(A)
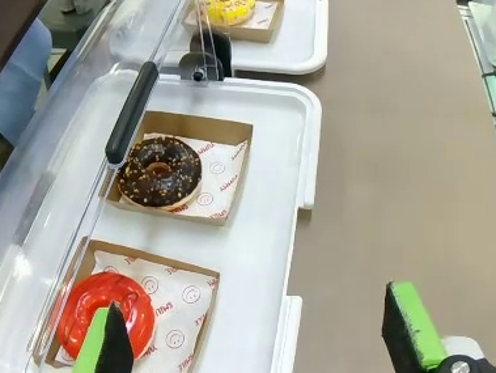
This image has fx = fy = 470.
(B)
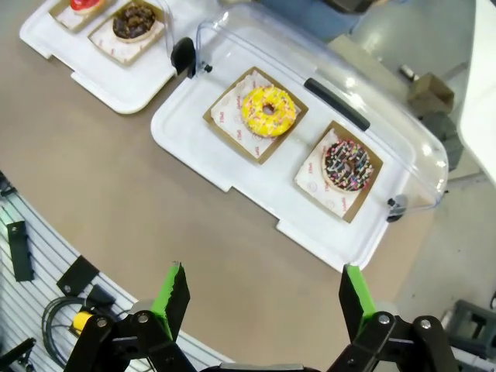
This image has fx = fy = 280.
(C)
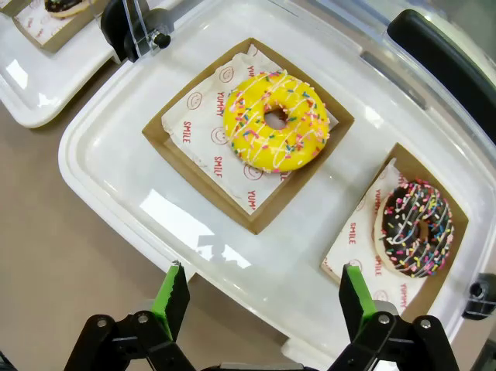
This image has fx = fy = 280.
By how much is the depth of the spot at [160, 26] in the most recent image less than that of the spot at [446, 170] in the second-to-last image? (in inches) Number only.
5.8
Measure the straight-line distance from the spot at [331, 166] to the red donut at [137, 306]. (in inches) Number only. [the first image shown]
11.3
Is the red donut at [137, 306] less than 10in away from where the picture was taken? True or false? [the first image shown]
false
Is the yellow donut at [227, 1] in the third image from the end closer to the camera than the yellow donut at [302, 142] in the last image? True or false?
false
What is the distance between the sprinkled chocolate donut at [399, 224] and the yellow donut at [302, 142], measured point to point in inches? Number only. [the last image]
4.4
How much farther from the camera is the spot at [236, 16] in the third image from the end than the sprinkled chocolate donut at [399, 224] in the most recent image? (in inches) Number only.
19.1
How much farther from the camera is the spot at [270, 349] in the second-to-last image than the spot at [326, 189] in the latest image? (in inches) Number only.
7.5
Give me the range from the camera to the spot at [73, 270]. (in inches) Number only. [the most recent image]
8.9
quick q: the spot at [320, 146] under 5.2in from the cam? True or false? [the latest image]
false
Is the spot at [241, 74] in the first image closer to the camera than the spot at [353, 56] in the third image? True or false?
false
